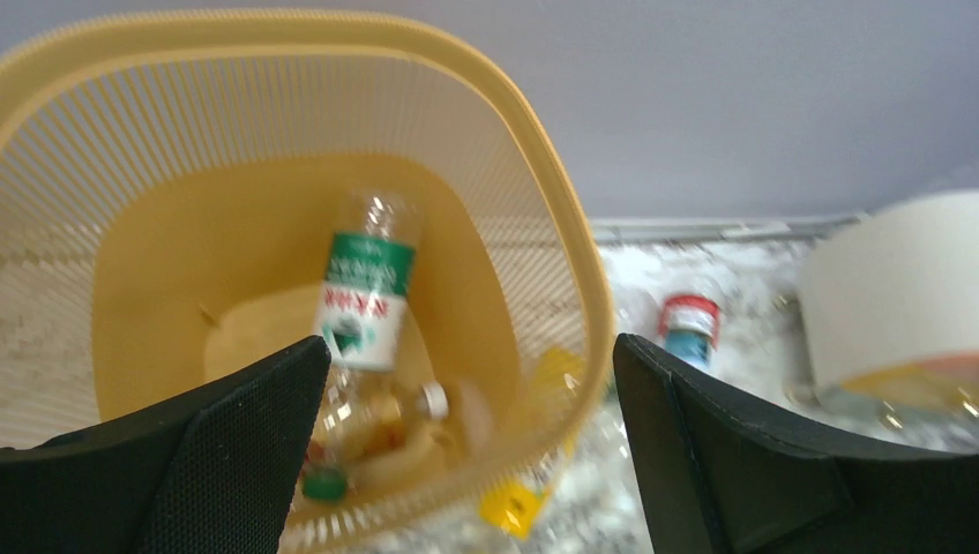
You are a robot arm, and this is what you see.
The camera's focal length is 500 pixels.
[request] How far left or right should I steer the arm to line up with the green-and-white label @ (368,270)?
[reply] Something like 78 mm to the left.
